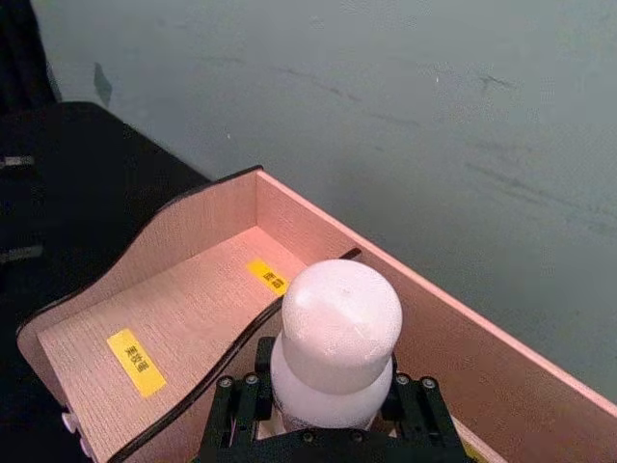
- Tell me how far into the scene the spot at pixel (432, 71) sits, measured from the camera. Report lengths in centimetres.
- ~26.9 centimetres
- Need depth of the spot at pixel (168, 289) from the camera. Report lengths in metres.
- ~0.266 metres
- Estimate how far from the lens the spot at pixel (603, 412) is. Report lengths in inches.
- ~6.5 inches
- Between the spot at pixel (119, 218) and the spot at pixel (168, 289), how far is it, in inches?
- ~9.0 inches
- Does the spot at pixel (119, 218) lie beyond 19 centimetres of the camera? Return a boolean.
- true
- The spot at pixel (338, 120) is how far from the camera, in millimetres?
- ~343 millimetres
